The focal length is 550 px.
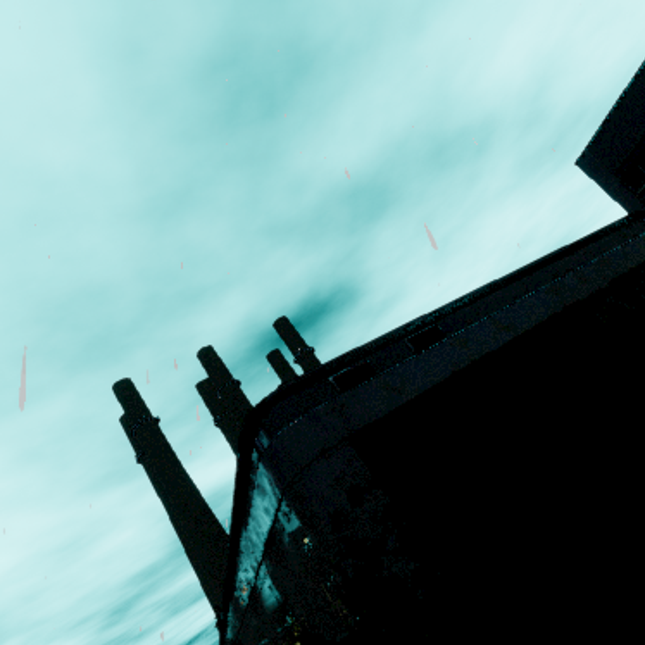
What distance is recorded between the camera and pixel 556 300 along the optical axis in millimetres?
1921

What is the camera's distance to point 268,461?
5.02 feet

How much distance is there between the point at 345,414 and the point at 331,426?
0.18 ft

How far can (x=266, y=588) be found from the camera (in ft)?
7.80

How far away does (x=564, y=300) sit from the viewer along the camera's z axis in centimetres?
193

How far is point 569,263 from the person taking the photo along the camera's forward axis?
2131 mm

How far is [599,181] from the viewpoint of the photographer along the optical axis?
3066cm

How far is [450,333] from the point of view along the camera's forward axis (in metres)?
1.82

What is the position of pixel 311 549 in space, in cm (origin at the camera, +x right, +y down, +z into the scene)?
(-3, 64, 154)

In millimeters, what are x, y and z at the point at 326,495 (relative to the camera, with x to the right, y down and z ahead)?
(11, 452, 1423)

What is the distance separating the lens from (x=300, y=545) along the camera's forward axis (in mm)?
1620

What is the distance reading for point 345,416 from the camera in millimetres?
1521

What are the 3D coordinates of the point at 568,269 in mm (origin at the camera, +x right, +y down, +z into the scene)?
(973, -207, 2104)
